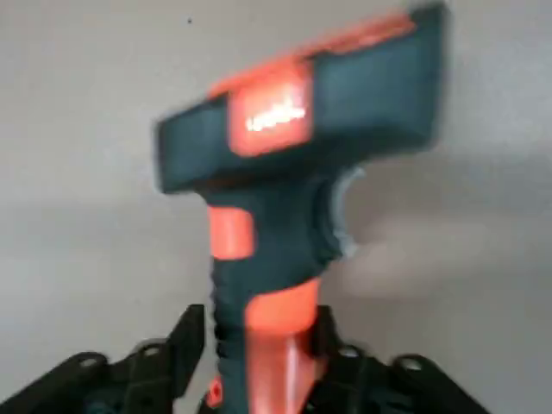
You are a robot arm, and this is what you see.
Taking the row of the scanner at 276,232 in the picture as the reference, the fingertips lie below it.
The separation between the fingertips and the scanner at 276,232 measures 5.1 centimeters.
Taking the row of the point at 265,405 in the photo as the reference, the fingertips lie above it.
